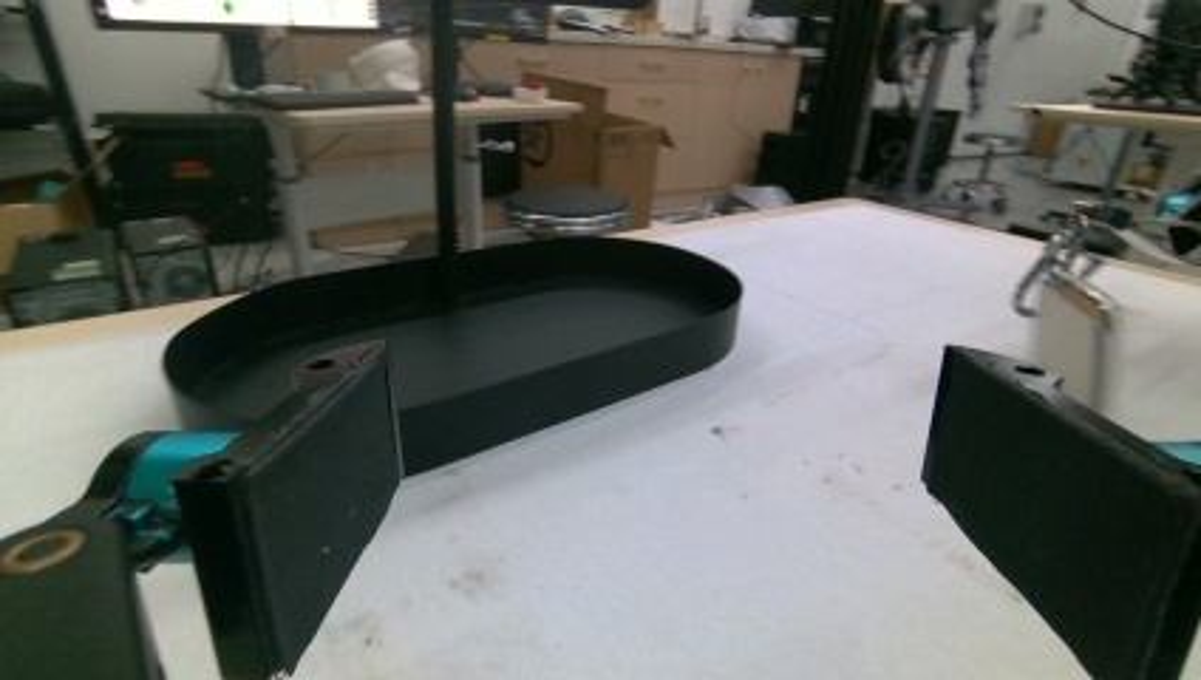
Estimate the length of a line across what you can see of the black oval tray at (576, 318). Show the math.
Physical size ≈ 25.0 cm
Edge pixels: (176, 403), (733, 316)
Size in the image = √((733 - 176)² + (403 - 316)²) = 564 px
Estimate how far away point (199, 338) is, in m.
0.291
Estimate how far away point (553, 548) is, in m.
0.210
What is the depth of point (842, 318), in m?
0.401
